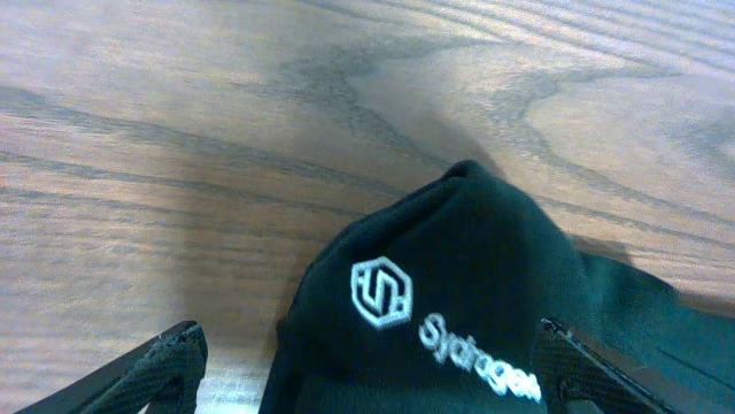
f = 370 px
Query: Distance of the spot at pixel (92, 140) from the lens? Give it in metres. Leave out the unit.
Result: 0.145
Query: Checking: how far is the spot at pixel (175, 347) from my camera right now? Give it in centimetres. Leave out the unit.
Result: 8.1
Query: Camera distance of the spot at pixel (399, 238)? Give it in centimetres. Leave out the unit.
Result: 13.2
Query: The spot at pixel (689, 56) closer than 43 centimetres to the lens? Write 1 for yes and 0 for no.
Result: 1
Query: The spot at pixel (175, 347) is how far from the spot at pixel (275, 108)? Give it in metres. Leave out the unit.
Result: 0.107
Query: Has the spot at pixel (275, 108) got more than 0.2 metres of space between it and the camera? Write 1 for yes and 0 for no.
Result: 0
